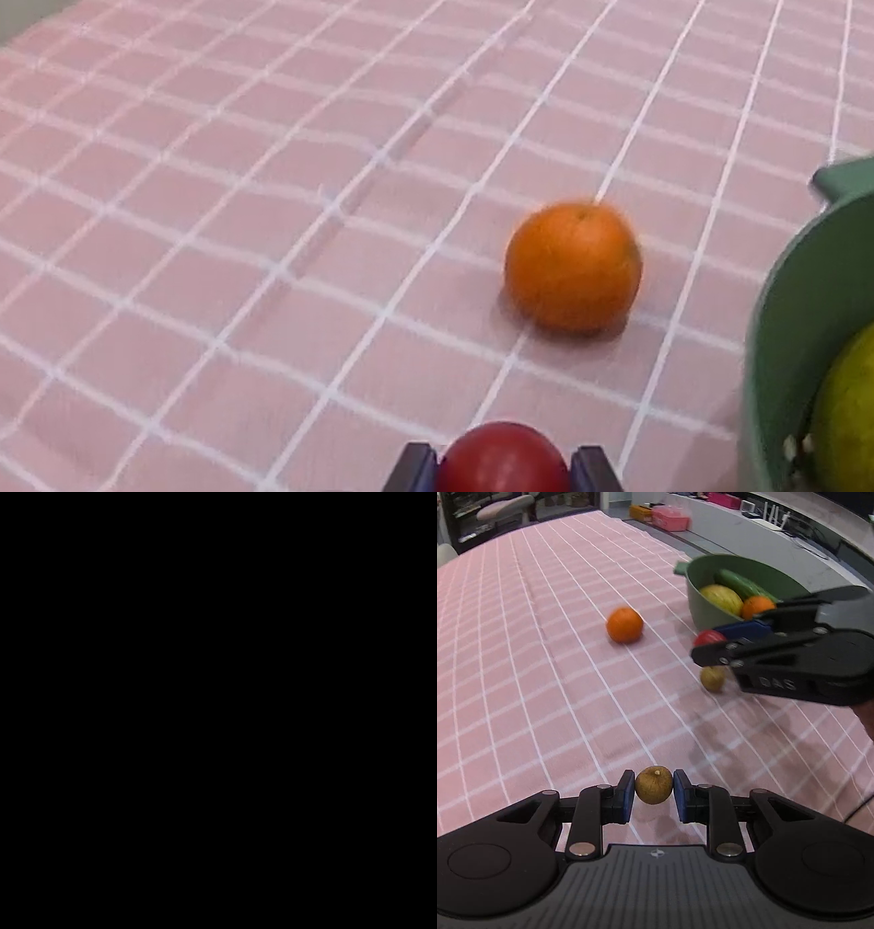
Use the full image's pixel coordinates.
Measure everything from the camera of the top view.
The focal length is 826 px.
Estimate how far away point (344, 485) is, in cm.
23.7
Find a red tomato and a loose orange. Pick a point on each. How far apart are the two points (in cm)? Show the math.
Red tomato: at (503, 491), depth ≈ 13.9 cm
Loose orange: at (574, 265), depth ≈ 26.7 cm
Difference across the image ≈ 4.5 cm
Depth difference = 26.7 - 13.9 = 12.8 cm
Straight-line distance = sqrt(difference across the image^2 + depth difference^2) = sqrt(4.5^2 + 12.8^2) = 13.6 cm
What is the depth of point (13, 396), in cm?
24.9
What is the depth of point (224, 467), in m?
0.24
